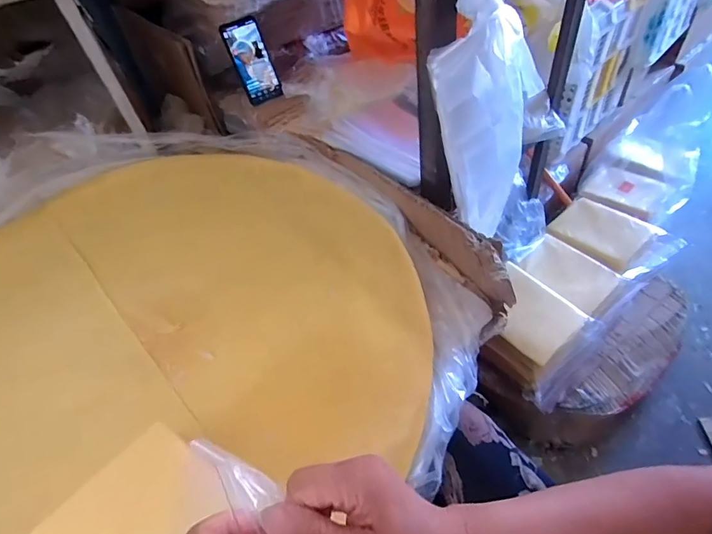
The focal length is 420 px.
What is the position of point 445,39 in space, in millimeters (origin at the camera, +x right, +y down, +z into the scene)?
(110, -276, 508)

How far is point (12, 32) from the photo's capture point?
99.9 cm

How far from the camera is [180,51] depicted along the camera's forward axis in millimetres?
892

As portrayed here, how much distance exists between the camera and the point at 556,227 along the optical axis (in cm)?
112.2

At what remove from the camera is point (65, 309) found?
71.9 cm

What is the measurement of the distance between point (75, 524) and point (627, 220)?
3.861 feet

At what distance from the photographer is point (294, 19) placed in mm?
947

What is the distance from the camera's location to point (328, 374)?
61.0 centimetres

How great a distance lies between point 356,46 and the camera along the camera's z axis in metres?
0.97

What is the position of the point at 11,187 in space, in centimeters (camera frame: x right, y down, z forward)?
(-64.8, -15.1, 84.9)

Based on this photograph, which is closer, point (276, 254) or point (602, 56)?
point (276, 254)

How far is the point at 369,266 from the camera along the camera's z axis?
68.0 cm

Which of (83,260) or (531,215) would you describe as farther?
(531,215)

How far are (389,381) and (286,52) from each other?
0.78 m

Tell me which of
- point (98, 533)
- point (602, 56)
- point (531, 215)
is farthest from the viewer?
point (602, 56)

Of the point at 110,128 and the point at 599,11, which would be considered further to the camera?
the point at 599,11

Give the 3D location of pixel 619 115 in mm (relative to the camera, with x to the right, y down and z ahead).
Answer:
(1040, -595, 1600)

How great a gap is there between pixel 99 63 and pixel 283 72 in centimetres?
36.7

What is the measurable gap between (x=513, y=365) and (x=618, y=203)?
0.82m

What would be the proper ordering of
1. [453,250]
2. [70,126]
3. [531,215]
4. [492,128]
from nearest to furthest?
1. [492,128]
2. [453,250]
3. [70,126]
4. [531,215]

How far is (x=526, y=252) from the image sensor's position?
0.98 metres

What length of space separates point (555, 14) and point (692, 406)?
99.5 cm

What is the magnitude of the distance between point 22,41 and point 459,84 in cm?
108.2
